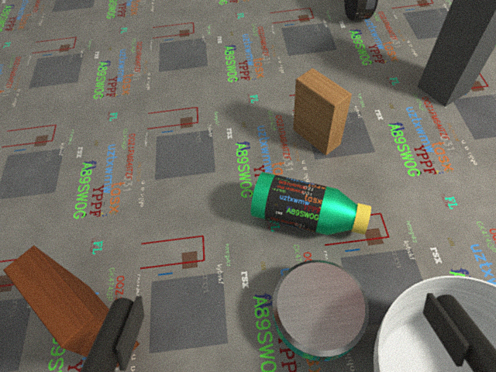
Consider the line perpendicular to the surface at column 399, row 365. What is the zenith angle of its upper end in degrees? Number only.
0
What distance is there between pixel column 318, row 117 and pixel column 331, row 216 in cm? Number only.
12.2
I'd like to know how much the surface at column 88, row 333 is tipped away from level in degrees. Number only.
90
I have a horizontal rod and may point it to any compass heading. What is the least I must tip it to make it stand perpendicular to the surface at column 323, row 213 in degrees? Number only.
52
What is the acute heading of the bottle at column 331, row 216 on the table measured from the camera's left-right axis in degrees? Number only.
18
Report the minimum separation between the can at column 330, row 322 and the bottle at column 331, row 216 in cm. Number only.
3.3
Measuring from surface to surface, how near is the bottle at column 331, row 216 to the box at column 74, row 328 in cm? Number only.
16.4
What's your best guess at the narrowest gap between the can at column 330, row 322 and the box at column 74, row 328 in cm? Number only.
12.9
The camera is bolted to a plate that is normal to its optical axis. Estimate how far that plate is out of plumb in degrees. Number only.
57
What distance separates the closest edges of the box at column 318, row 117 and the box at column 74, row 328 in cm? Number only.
29.2
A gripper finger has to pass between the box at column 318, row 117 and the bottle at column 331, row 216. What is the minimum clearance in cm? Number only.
6.4
